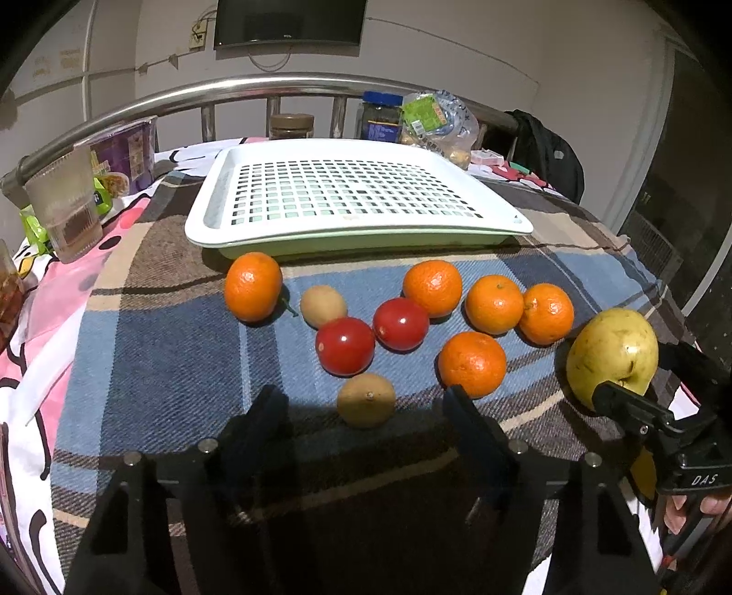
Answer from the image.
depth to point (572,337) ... 19 centimetres
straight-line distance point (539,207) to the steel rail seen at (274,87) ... 56 centimetres
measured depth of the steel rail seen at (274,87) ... 41 centimetres
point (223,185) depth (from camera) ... 24 centimetres
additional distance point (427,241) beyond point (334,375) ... 8 centimetres
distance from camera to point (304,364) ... 14 centimetres
